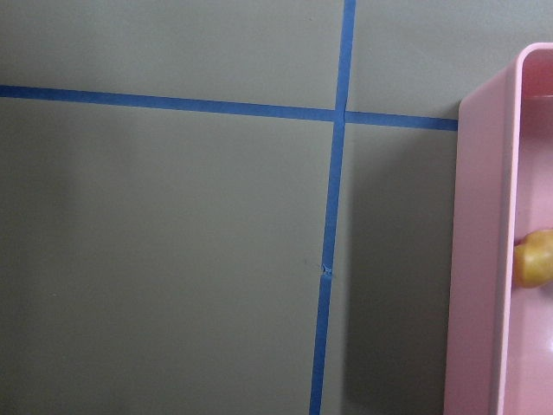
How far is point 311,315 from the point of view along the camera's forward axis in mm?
352

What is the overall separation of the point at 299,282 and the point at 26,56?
306 millimetres

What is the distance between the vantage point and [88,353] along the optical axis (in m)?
0.355

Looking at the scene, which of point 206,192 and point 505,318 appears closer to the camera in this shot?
point 505,318

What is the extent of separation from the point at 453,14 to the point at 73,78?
327mm

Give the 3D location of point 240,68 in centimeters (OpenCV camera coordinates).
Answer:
(-3.1, -11.8, 34.3)

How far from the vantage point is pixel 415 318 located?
1.149ft

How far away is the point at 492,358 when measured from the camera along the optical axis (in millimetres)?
260

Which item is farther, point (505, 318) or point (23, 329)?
point (23, 329)

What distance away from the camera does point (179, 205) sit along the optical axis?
13.74 inches

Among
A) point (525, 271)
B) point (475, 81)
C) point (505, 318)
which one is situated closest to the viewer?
point (505, 318)

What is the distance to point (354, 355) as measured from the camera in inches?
13.88

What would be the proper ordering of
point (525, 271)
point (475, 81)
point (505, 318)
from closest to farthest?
1. point (505, 318)
2. point (525, 271)
3. point (475, 81)

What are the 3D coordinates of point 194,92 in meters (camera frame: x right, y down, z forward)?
(-0.070, -0.098, 0.345)

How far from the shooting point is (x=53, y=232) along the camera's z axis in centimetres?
35.1

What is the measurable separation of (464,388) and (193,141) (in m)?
0.294

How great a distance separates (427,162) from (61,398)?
38.3cm

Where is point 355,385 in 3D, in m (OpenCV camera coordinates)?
(0.069, 0.157, 0.354)

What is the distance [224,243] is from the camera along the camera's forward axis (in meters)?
0.350

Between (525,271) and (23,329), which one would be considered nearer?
(525,271)

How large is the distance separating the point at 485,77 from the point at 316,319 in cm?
25.2

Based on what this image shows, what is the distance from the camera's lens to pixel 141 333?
1.161 ft

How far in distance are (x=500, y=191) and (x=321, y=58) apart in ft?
0.582
